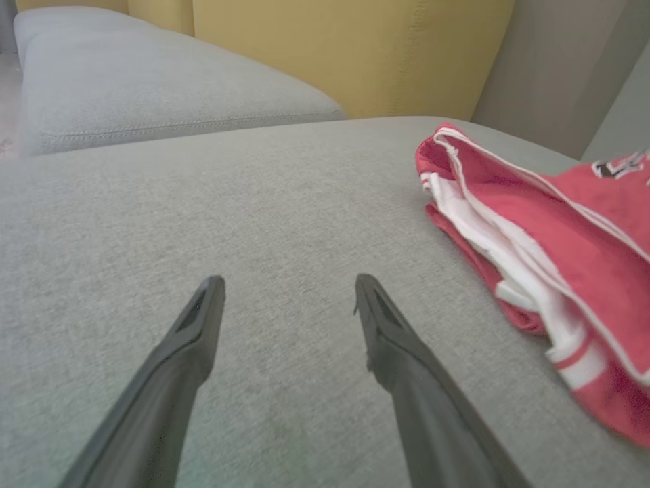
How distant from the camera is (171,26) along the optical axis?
4.686 feet

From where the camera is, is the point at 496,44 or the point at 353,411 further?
the point at 496,44

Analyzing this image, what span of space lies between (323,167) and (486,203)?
122mm

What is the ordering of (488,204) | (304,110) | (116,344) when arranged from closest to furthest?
(116,344) < (488,204) < (304,110)

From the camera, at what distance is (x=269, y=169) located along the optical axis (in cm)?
25.6

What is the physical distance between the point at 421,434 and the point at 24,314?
0.150 m

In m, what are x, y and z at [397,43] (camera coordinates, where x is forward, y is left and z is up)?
(0.632, -0.132, 0.366)

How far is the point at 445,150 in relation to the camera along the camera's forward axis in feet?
0.702

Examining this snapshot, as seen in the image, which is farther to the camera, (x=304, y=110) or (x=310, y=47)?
(x=310, y=47)

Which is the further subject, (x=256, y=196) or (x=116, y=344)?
(x=256, y=196)

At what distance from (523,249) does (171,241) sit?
7.16 inches

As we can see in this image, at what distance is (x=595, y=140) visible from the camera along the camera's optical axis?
0.911 m

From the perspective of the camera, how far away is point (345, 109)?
75.0cm

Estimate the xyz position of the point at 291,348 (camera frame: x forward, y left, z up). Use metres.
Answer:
(0.131, 0.013, -0.042)

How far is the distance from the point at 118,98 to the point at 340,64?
1.518 feet

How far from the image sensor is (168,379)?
6.5 cm

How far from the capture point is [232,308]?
0.140 metres

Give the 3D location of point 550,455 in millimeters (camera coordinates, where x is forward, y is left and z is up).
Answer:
(125, -84, -79)

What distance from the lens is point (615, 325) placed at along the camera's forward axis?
145mm

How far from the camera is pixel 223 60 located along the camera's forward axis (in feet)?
2.399

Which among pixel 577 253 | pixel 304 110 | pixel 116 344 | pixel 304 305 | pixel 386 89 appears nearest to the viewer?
pixel 116 344

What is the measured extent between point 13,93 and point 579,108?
7.572ft

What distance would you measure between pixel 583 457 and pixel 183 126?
534 millimetres
